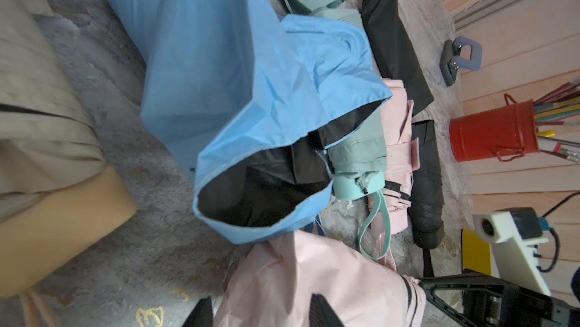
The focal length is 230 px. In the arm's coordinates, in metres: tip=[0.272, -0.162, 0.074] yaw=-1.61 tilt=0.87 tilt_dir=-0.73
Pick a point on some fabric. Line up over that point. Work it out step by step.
Fabric: at (392, 48)
Where the gripper would land: (202, 275)
Gap right in the image ~ 0.234 m
Gap up in the image ~ 0.229 m
Image right, in the arm's axes = (cos(yaw), sin(yaw)) = (cos(-1.61), sin(-1.61)) = (-0.039, -0.999)
Image up, in the arm's axes = (-sin(yaw), cos(yaw)) = (0.999, -0.039)
Move = gap right * image right + gap up * image up = 0.234 * (-0.039, -0.999) + 0.229 * (0.999, -0.039) = (0.220, -0.243) m
Goal = tip + move = (0.272, -0.162) + (0.220, -0.243) = (0.492, -0.405) m
Distance to move = sqrt(0.220**2 + (-0.243)**2) = 0.328 m
Lined up before moving (within 0.02 m)? 0.328 >= 0.02, so no
